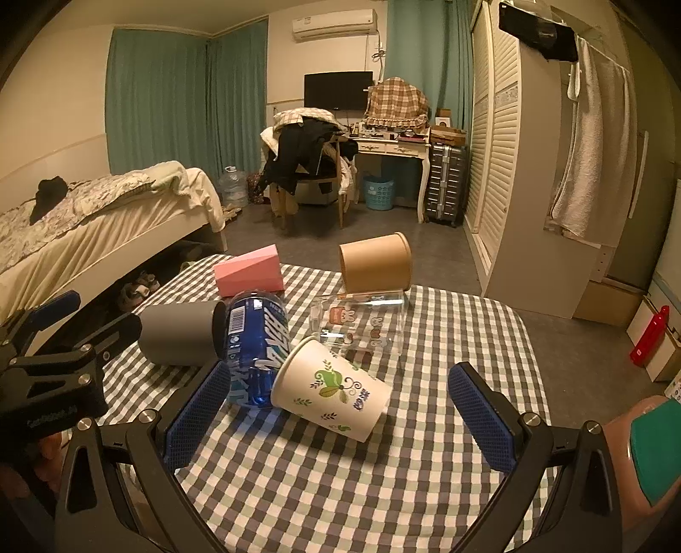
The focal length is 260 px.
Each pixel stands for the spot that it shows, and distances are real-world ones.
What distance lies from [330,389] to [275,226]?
2057 millimetres

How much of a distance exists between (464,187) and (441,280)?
1129 mm

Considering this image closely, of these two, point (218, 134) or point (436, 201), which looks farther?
point (218, 134)

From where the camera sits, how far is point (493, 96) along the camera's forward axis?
1193 mm

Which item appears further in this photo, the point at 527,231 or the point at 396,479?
the point at 527,231

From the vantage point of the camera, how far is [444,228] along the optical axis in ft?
6.956

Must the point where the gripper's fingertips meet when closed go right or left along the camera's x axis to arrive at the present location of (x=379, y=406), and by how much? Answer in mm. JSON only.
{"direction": "right", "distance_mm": 27}

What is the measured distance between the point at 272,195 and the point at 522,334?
2060 millimetres

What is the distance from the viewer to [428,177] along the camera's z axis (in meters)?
1.992

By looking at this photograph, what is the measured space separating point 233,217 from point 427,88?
2.265 m

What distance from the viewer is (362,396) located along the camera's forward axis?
0.179 meters

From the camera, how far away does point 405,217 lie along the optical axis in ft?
7.614

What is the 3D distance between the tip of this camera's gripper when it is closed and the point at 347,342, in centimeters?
12.2

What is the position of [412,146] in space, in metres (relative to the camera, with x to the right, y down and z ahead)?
(0.594, -1.152, 1.907)

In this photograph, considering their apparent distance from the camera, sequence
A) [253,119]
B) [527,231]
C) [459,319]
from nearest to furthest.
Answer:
[459,319], [527,231], [253,119]

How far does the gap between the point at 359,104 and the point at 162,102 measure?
2.267m

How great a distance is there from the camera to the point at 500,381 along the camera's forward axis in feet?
0.787

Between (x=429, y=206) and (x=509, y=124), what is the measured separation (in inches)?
44.92

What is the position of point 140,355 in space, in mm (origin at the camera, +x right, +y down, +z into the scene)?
(-255, 89, 255)

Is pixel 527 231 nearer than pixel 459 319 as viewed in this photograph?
No

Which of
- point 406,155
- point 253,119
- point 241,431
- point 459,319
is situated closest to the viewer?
point 241,431

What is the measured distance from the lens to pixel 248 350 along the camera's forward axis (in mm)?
199

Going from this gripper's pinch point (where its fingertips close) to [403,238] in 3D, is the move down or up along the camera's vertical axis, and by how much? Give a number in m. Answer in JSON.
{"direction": "up", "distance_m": 0.100}

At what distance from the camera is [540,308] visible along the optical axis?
1100 millimetres

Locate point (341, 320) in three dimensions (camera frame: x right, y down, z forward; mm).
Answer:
(0, 34, 259)

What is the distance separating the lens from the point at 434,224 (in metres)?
2.182

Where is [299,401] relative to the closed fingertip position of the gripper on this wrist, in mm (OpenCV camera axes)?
(-32, 50, 53)
